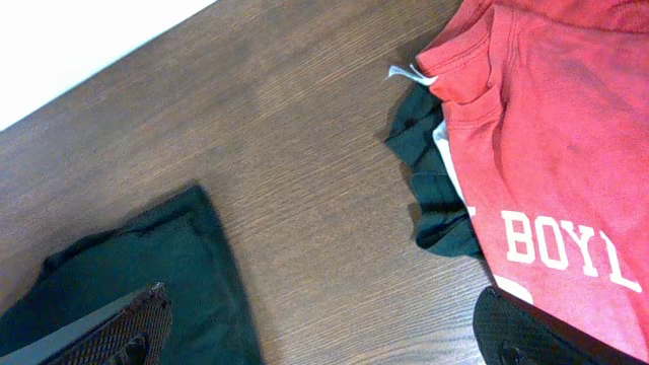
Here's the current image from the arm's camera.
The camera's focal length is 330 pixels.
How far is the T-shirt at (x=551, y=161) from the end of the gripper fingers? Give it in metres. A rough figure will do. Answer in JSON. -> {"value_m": 0.26}
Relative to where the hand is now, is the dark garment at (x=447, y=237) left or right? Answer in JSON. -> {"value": "right"}
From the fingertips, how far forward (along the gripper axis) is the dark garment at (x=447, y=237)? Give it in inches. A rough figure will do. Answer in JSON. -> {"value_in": 7}
